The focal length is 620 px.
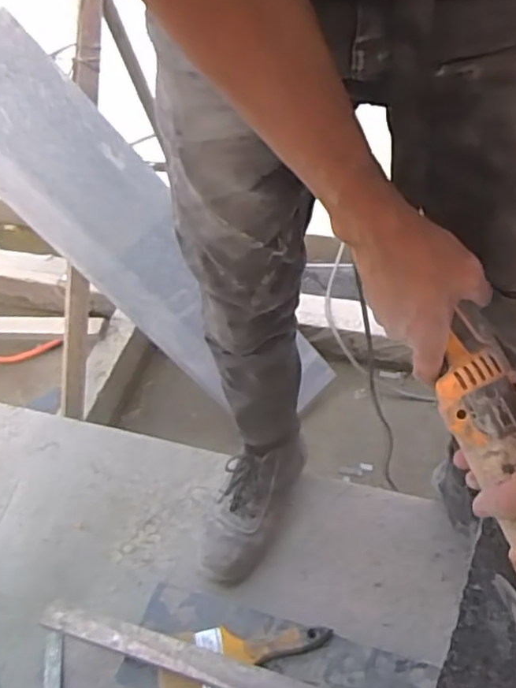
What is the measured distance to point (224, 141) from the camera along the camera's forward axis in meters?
0.53

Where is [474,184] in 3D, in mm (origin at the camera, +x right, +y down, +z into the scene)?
(175, -128, 500)

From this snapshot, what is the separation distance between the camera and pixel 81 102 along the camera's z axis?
5.391 ft

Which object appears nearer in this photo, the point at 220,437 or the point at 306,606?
the point at 306,606

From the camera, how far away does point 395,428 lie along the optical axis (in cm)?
202.6

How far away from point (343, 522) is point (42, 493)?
0.55m

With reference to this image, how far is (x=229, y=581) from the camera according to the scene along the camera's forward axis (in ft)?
3.21

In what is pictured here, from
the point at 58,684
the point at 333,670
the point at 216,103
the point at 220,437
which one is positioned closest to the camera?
the point at 216,103

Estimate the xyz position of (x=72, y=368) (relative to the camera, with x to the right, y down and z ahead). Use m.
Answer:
(-0.521, 0.072, 1.795)

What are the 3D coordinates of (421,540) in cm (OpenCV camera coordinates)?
(26.9, 32.3, 99.3)

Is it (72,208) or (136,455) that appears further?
(72,208)

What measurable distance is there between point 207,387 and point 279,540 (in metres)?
0.87

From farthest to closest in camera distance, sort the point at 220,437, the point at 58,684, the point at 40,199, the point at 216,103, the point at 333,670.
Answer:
the point at 220,437, the point at 40,199, the point at 58,684, the point at 333,670, the point at 216,103

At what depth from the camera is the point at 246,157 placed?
54.5cm

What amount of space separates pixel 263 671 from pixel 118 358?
1485mm

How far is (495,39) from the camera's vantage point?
441 mm

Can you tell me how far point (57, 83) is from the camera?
1.62m

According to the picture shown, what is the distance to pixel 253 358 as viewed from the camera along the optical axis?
0.76m

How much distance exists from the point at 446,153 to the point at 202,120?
19.9 cm

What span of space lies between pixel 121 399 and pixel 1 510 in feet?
3.22

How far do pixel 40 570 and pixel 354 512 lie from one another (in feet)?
1.77

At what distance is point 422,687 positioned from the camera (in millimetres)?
787

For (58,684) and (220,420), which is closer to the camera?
(58,684)
